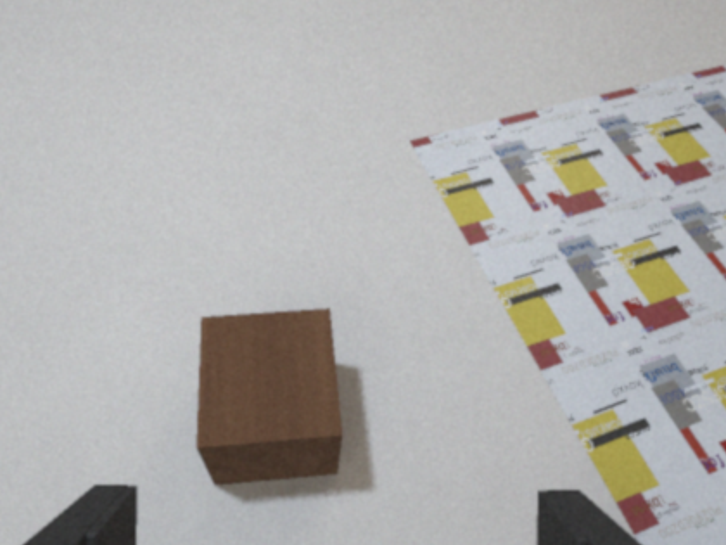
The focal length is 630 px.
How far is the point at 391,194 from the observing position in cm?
30.9

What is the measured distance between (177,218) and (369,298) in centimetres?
9.9

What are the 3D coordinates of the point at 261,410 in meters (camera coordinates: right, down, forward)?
(-0.032, 0.043, 0.201)

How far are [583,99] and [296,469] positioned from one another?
0.259 meters

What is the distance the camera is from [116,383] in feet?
0.817

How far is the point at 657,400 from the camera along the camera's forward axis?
0.261 meters

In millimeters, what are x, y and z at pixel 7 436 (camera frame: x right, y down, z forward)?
(-133, 61, 235)

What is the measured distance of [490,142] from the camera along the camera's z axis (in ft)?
1.090

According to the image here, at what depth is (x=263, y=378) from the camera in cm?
20.7

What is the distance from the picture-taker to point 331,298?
276mm

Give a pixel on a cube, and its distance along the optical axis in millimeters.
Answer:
(268, 397), 204 millimeters

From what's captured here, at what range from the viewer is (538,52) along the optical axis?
1.233 feet

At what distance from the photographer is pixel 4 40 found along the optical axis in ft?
1.153
